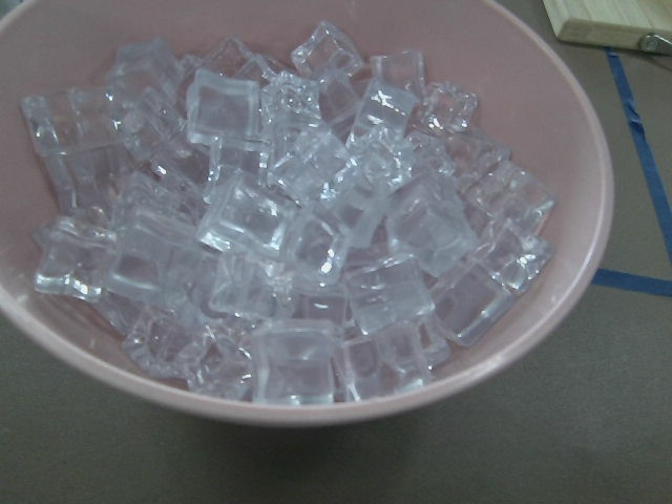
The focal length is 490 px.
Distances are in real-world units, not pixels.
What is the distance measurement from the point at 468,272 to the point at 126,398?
0.141 meters

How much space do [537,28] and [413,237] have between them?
0.283 metres

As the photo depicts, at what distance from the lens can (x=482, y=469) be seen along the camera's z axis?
0.195 metres

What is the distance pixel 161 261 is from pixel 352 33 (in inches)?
5.60

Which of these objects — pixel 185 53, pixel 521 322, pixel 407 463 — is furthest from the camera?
pixel 185 53

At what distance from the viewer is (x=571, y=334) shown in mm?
232

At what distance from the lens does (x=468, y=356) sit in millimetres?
156

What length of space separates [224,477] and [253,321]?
72 mm

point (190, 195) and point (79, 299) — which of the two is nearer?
point (79, 299)

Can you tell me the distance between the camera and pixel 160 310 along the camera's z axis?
154 millimetres

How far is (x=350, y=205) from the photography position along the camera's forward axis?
0.175 meters

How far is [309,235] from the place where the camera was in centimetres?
16.6

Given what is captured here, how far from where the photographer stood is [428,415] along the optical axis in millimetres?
204

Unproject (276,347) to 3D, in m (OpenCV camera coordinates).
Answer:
(-0.017, 0.027, 0.142)

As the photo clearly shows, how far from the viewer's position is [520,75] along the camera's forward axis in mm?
193

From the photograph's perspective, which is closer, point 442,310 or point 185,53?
point 442,310

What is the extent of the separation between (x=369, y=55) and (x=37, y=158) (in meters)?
0.147

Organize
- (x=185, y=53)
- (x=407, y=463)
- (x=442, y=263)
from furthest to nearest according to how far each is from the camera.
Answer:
(x=185, y=53), (x=407, y=463), (x=442, y=263)

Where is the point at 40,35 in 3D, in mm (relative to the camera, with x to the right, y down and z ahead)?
(-106, -79, 174)

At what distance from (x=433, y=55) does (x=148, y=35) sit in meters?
0.123

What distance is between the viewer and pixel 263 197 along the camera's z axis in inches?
6.67

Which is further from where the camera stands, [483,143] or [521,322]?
[483,143]

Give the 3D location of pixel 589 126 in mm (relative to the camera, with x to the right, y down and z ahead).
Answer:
(87, -44, 167)
